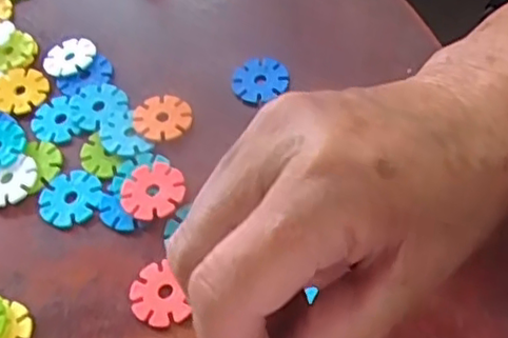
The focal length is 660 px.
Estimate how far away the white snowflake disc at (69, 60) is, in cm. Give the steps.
Opposite edges: (44, 70), (95, 45)
Physical size ≈ 3.4 cm
Apparent size = √((95 - 44)² + (70 - 45)²) = 57 px
Distance from the camera = focal length · physical size / apparent size = 660 · 3.4 / 57 = 39.4 cm
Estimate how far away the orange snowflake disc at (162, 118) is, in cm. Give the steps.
Opposite edges: (132, 118), (193, 118)
Physical size ≈ 3.3 cm
Apparent size = 193 - 132 = 61 px
Distance from the camera = focal length · physical size / apparent size = 660 · 3.3 / 61 = 35.7 cm
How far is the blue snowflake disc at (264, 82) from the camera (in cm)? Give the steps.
Opposite edges: (231, 81), (290, 81)
Physical size ≈ 3.4 cm
Apparent size = 290 - 231 = 59 px
Distance from the camera = focal length · physical size / apparent size = 660 · 3.4 / 59 = 38.0 cm
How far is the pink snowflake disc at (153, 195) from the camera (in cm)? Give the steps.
Opposite edges: (120, 191), (186, 191)
Physical size ≈ 3.3 cm
Apparent size = 186 - 120 = 66 px
Distance from the camera = focal length · physical size / apparent size = 660 · 3.3 / 66 = 33.0 cm
